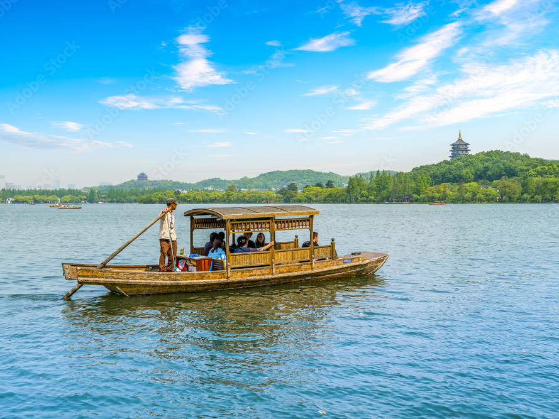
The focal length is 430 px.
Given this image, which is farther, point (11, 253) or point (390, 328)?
point (11, 253)

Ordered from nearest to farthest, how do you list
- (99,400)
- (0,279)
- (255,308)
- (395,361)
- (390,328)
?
(99,400)
(395,361)
(390,328)
(255,308)
(0,279)

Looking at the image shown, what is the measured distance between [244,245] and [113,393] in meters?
10.7

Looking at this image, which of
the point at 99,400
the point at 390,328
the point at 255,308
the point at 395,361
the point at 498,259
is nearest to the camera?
the point at 99,400

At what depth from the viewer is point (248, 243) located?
64.4 ft

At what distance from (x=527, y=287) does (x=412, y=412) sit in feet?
46.5

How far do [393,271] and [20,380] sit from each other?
19.1 metres

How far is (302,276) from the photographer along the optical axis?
19450mm

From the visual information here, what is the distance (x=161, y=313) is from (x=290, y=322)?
4665 mm

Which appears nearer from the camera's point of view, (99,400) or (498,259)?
(99,400)

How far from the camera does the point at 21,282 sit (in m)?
21.3

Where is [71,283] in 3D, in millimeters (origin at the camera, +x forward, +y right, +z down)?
(21081, -10169, 3637)

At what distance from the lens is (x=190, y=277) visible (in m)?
17.2

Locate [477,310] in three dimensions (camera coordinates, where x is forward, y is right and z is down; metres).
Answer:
(15.51, 7.27, 3.72)

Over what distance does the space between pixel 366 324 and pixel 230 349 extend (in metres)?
4.79

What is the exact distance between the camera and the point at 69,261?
2947 centimetres

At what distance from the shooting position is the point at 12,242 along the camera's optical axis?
42099 millimetres

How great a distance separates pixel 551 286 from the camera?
1965 cm

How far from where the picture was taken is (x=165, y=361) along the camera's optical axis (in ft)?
36.0

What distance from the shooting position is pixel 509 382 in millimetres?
9553

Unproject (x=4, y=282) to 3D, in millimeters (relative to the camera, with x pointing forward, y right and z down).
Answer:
(21437, -13639, 3623)

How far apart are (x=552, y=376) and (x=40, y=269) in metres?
25.8
